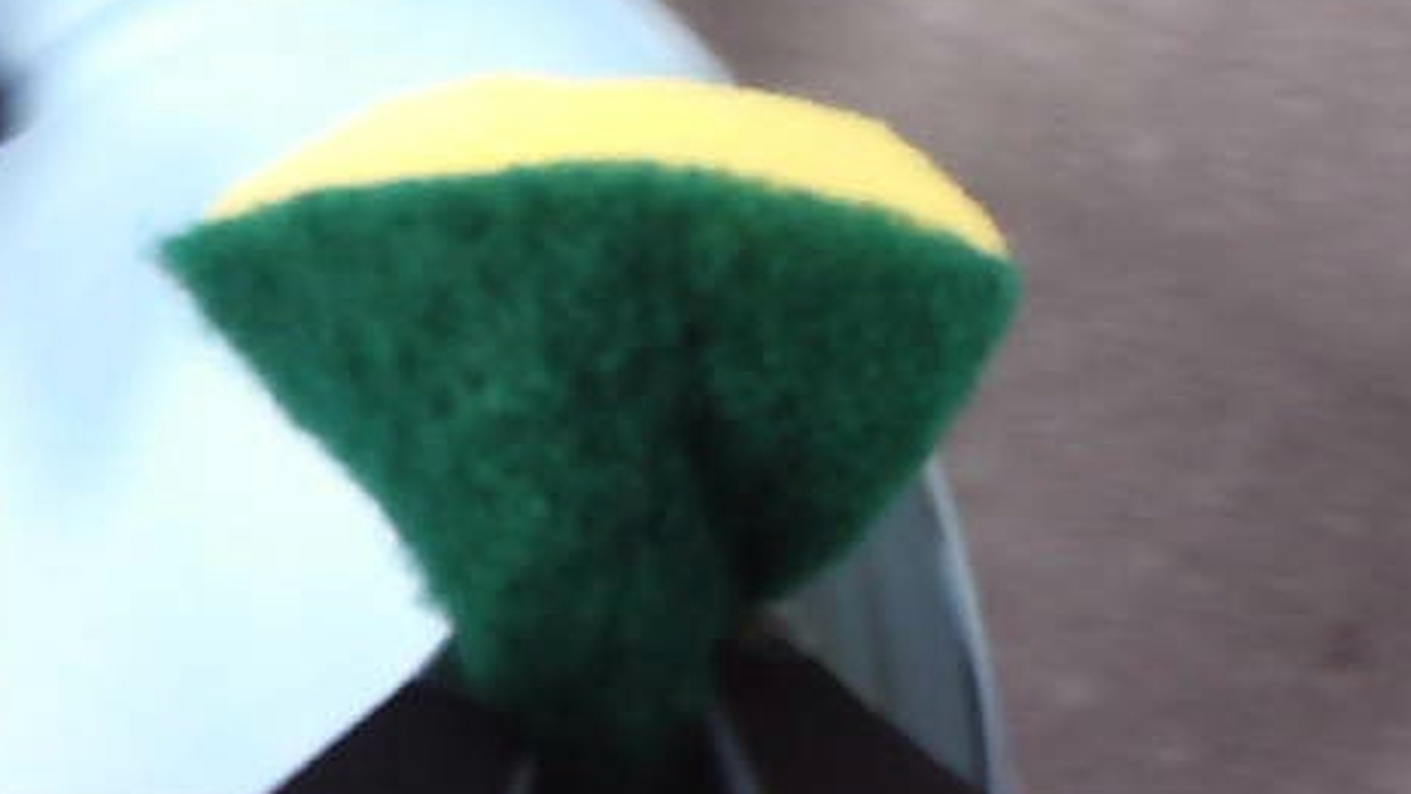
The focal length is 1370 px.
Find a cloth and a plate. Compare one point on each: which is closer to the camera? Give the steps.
Cloth: at (609, 393), depth ≈ 8.9 cm
Plate: at (50, 485), depth ≈ 21.9 cm
Depths: 8.9 < 21.9
Closer to the camera: cloth
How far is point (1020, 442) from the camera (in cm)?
32.4
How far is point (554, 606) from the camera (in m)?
0.091
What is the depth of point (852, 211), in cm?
9.2
